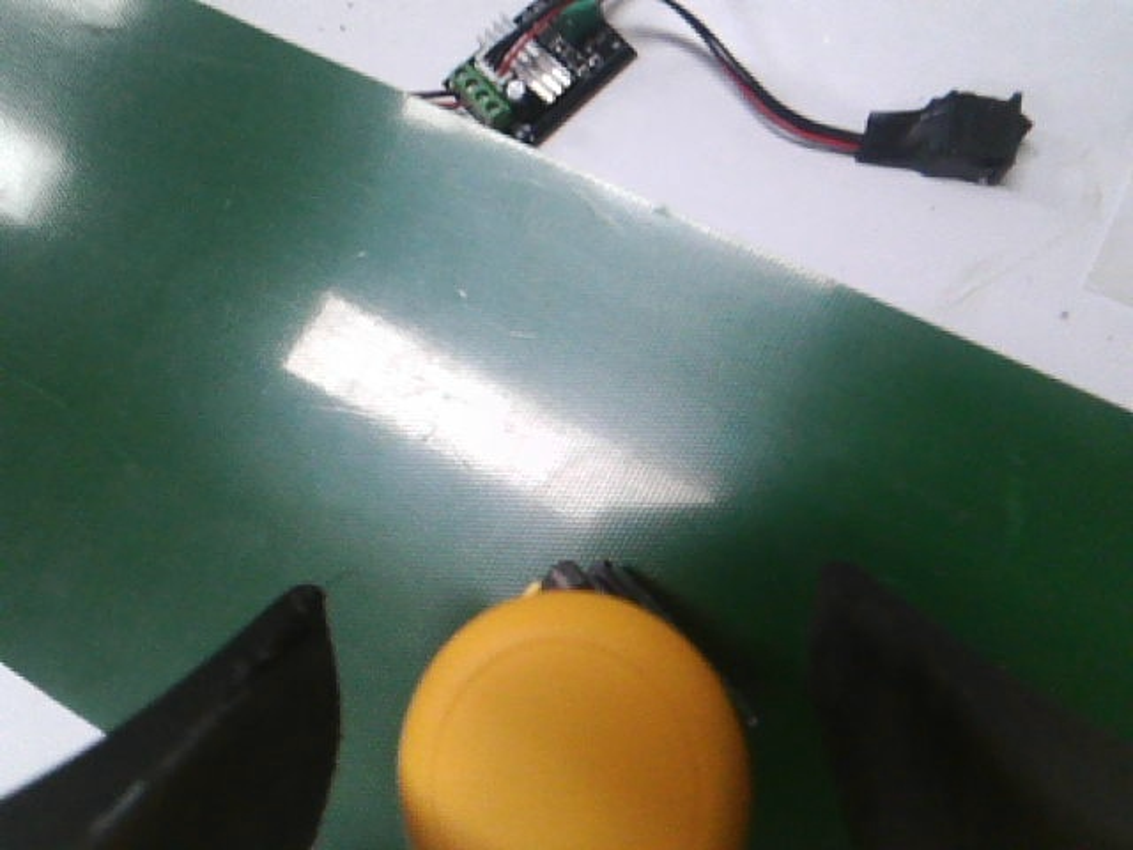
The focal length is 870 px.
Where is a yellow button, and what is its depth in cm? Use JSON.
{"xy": [572, 726], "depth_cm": 10.4}
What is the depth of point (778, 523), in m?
0.165
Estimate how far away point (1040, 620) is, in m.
0.156
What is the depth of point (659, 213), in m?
0.180
